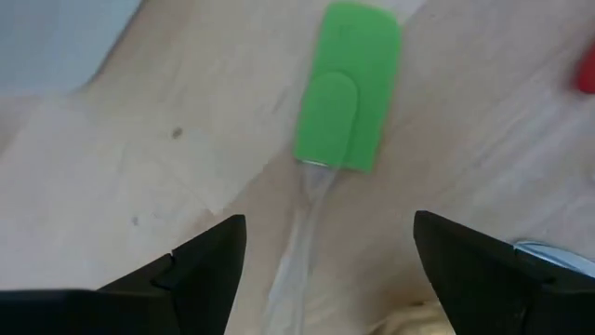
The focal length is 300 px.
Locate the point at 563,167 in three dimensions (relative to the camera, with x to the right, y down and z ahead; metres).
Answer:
(0.102, -0.001, 0.115)

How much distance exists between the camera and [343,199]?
0.426 ft

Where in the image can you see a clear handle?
[305,232]

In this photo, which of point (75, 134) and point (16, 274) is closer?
point (75, 134)

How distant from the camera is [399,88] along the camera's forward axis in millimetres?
118

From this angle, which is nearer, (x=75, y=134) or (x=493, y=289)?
(x=493, y=289)

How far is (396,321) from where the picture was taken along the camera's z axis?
0.132m

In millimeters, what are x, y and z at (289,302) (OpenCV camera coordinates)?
(-5, 63, 144)

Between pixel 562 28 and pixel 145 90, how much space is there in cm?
16.5

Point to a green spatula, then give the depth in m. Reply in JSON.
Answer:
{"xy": [349, 88], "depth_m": 0.117}

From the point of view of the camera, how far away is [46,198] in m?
0.152

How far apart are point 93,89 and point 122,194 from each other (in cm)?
5.0

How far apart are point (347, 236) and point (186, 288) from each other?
0.082 m

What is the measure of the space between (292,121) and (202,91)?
4.1cm

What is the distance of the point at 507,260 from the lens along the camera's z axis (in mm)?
68

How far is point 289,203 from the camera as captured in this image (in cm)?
13.4

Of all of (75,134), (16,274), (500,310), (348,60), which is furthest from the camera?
(16,274)

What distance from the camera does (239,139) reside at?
0.131 metres

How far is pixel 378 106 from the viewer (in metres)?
0.117
